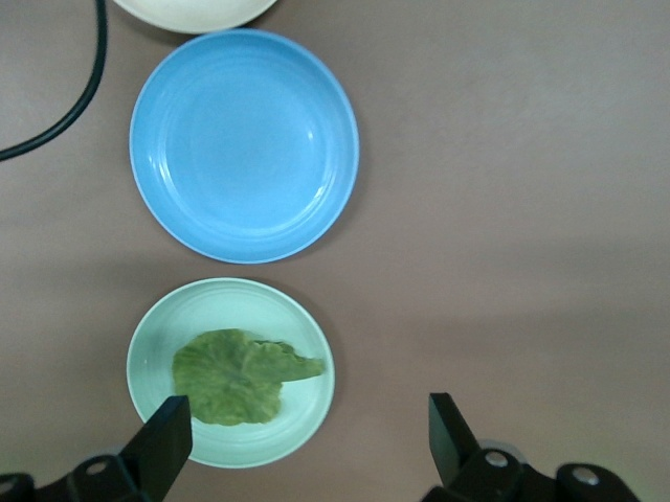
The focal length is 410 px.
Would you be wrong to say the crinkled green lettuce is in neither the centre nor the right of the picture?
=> no
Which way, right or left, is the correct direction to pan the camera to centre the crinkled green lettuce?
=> left
